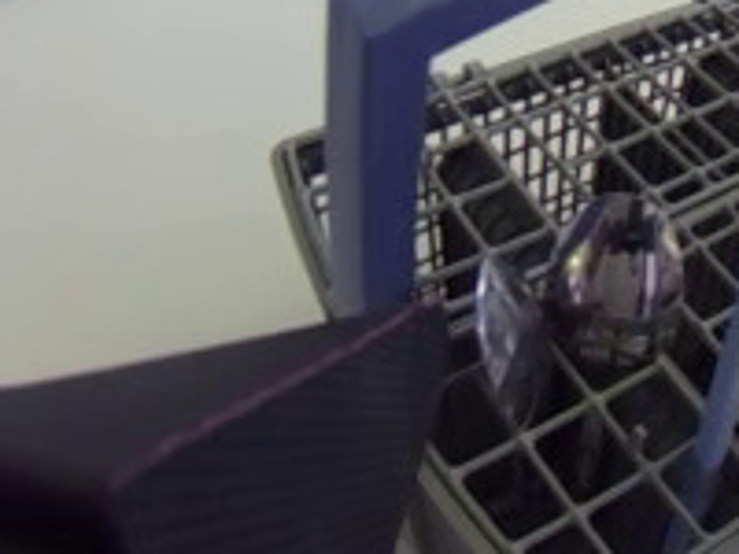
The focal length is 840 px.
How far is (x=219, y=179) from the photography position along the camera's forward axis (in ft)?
1.277

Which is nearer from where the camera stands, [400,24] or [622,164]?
[400,24]

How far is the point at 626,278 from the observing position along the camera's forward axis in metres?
0.166

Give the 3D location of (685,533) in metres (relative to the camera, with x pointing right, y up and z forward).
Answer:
(0.058, -0.052, 0.151)

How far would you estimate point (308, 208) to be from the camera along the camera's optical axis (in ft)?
0.697

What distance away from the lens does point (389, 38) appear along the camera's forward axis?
0.111 metres

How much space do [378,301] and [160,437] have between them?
95 mm

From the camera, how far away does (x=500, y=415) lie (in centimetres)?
16.8

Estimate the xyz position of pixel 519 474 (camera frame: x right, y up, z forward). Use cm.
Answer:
(2.8, -4.0, 16.4)

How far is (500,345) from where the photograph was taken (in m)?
0.159

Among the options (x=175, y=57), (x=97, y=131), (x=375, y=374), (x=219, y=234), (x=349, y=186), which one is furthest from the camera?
(x=175, y=57)

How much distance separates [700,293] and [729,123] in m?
0.059

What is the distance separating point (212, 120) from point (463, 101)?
21.7 cm

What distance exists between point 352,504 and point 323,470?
0.010m

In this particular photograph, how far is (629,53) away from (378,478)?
0.186 meters

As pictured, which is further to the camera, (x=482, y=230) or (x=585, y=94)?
(x=585, y=94)

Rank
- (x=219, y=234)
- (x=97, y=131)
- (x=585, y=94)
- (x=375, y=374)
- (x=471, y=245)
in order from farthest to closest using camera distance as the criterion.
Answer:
(x=97, y=131), (x=219, y=234), (x=585, y=94), (x=471, y=245), (x=375, y=374)

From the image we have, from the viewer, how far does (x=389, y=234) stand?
140 mm

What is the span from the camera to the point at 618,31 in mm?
241

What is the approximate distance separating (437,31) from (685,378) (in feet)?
0.317

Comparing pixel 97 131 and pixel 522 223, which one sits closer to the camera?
pixel 522 223

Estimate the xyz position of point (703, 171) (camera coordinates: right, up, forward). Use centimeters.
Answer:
(8.6, 2.6, 20.3)

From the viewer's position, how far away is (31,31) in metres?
0.481
